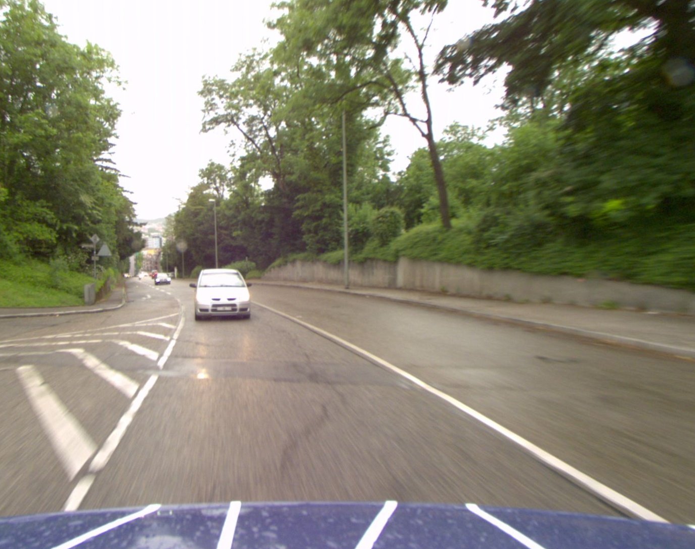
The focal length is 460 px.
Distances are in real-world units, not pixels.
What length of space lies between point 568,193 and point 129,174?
241ft

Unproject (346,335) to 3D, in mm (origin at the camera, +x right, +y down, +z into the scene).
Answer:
(-147, 1360, 10592)

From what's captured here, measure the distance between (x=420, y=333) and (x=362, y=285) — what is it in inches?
590

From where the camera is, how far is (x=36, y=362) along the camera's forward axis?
712cm

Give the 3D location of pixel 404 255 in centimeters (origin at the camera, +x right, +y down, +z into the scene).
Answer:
(219, -83, 2138)

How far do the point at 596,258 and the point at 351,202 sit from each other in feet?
50.7

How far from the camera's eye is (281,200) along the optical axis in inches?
1650

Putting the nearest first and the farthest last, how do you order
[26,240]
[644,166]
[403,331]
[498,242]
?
[403,331]
[644,166]
[498,242]
[26,240]

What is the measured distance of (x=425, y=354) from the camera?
27.9 ft

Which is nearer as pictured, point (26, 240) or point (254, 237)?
point (26, 240)

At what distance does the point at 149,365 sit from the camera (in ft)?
23.6

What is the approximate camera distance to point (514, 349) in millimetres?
9057

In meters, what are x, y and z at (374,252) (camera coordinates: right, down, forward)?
(1.06, -1.16, 24.73)

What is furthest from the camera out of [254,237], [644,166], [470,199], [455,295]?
[254,237]

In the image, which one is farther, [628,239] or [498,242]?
[498,242]

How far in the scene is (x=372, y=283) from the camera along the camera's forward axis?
25.2 meters

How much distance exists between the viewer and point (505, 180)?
25.3 m

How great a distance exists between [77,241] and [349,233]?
1624 cm

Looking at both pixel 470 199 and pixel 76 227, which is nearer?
pixel 76 227

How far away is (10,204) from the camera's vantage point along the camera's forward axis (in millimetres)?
20680

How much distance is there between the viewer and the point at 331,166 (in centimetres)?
3338

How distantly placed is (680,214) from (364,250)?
598 inches

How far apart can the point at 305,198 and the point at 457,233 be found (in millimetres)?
14945
